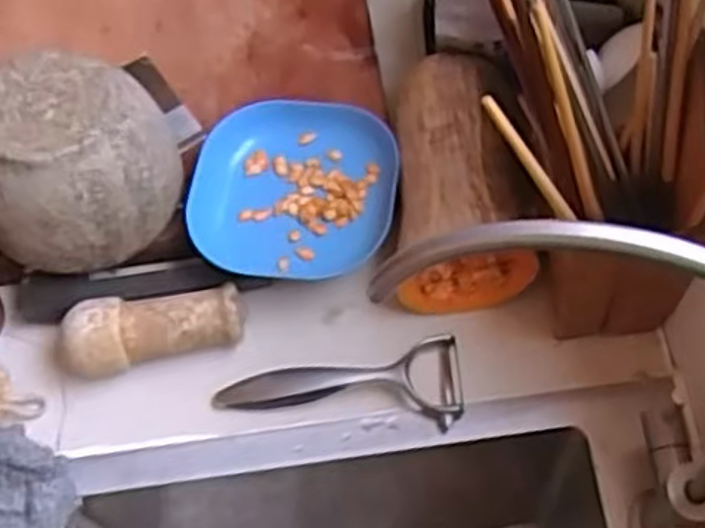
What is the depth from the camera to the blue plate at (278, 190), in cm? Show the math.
Opposite edges: (186, 196), (396, 195)
Actual size parallel to the image plane ≈ 13.8 cm
Size in pixels = √((396 − 186)² + (196 − 195)²) = 210 px
Focal length ≈ 920 px
Depth = focal length × actual size / size in pixels = 920 × 13.8 / 210 = 60.5 cm
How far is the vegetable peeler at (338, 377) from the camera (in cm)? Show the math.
Opposite edges: (214, 408), (459, 360)
Actual size parallel to the image plane ≈ 15.3 cm
Size in pixels = √((459 − 214)² + (408 − 360)²) = 250 px
Depth = focal length × actual size / size in pixels = 920 × 15.3 / 250 = 56.3 cm
